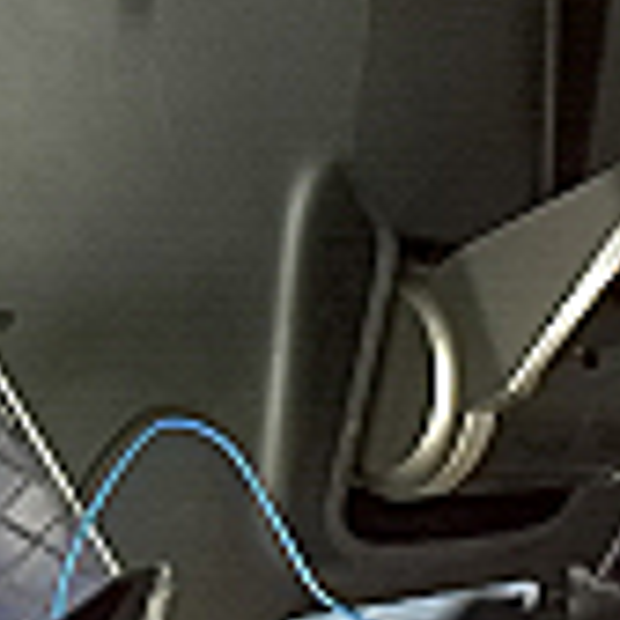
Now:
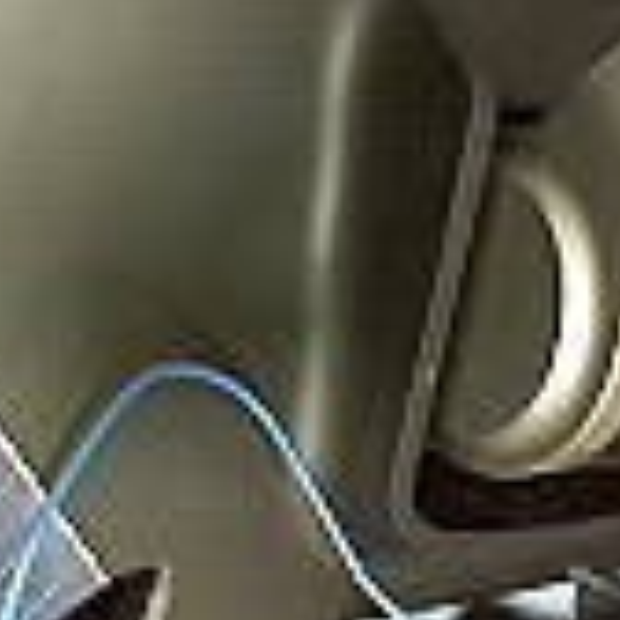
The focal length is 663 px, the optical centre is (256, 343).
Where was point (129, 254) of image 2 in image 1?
[149, 340]
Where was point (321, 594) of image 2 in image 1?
[276, 592]
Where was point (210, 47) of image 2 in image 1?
[209, 204]
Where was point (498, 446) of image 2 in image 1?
[395, 476]
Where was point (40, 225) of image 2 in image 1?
[92, 320]
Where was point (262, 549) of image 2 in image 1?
[233, 557]
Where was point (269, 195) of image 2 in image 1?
[245, 300]
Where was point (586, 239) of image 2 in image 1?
[451, 339]
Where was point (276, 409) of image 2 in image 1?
[247, 451]
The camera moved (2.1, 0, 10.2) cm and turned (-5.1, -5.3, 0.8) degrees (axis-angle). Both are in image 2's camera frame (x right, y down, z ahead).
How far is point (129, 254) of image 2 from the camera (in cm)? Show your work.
Same point in image 1: (149, 340)
Lens distortion: small
With the camera's turn undone = (149, 340) rotated by (5.1, 5.3, -0.8) degrees = (210, 282)
Parallax in x = 210 − 129 = 81 px
Pixels from centre = 210 − 256 = -46 px
Depth = (focal length × move right − pixels from centre × move ahead) ÷ parallax = (663 × 2.1 − (-46) × 10.2) ÷ 81 = (1392.3 − (-469.2)) ÷ 81 = 1861.5 ÷ 81 = 23.0 cm
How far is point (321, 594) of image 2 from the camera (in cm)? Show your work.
Same point in image 1: (276, 592)
Lens distortion: small
With the camera's turn undone = (276, 592) rotated by (5.1, 5.3, -0.8) degrees = (339, 527)
Parallax in y = 527 − 594 = -67 px
Pixels from centre = 527 − 343 = 184 px
Depth = (focal length × move down − pixels from centre × move ahead) ÷ parallax = (663 × 0 − 184 × 10.2) ÷ (-67) = (0 − 1876.8) ÷ (-67) = -1876.8 ÷ (-67) = 28.0 cm
